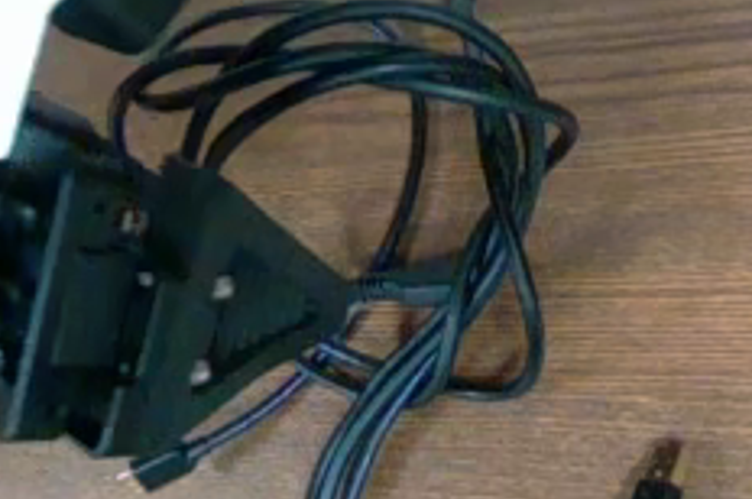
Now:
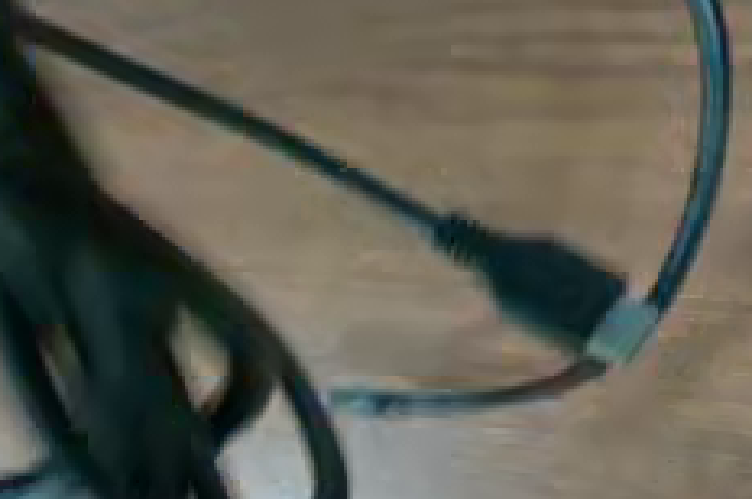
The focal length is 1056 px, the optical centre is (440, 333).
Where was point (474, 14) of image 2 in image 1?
hidden
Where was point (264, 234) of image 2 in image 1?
hidden
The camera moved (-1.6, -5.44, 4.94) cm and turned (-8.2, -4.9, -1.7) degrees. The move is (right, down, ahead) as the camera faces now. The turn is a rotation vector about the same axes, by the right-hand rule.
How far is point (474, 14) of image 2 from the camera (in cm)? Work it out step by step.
In image 1: hidden, so can't triangulate
Depth by eye ≈ 35.9 cm
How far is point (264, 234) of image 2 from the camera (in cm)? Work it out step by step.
In image 1: hidden, so can't triangulate
Depth by eye ≈ 39.7 cm
